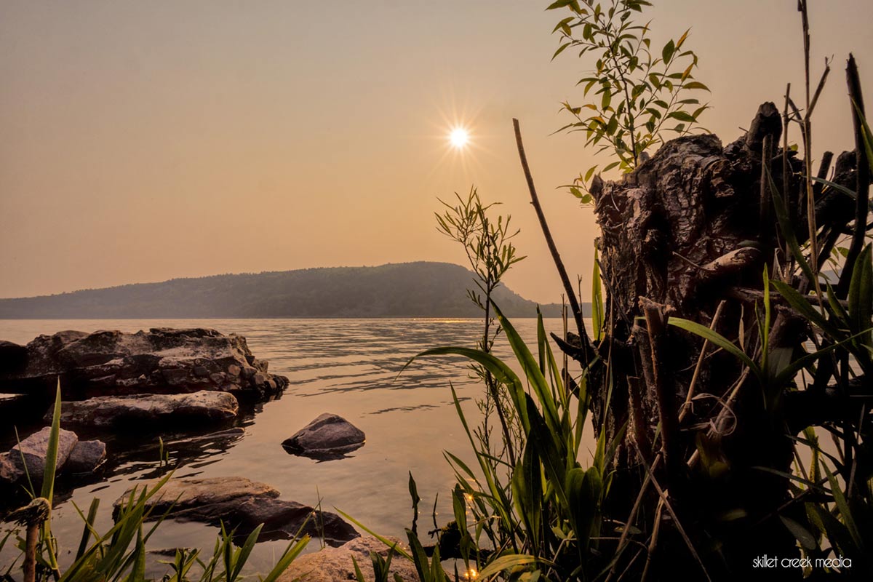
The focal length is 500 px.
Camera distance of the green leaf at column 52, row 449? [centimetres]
74.3 cm
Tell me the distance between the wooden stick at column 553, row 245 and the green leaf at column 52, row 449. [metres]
0.805 m
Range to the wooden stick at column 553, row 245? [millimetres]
739 mm
